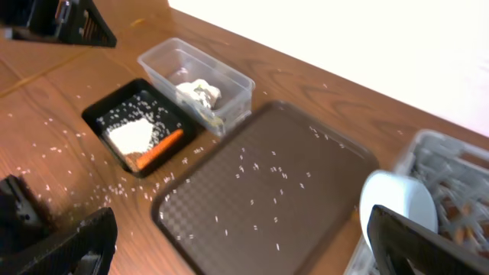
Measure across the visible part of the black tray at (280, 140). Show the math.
Physical span ≈ 30.3 cm
Edges: (221, 142), (320, 255)
Apparent span = √((320 − 221)² + (255 − 142)²) = 150 px
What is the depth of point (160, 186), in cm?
52.7
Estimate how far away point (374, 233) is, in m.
0.086
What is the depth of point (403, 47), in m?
0.534
